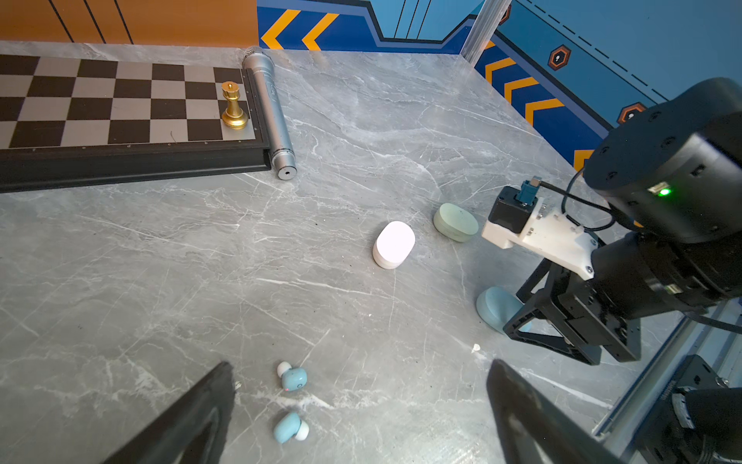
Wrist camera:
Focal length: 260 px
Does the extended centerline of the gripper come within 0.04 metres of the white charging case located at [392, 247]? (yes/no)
No.

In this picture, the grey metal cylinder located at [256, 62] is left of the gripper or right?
left

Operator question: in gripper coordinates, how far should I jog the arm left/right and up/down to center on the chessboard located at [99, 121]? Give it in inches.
The sideways and vertical offset from the gripper's axis to the chessboard located at [99, 121] is 10.9 inches to the left and 2.3 inches up.

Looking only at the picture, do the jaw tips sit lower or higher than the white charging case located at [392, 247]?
The jaw tips are lower in the picture.

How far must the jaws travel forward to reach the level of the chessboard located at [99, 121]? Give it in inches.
9.3 inches in the pointing direction.

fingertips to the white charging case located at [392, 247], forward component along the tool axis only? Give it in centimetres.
Roughly 20.1 centimetres ahead of the tips.

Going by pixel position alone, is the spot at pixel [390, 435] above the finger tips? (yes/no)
No.

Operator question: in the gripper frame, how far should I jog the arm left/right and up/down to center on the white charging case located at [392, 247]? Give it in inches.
It's 1.6 inches to the right and 2.7 inches down in the gripper's frame.

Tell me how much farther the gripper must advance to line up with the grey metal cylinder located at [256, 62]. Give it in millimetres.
About 397 millimetres along the axis.

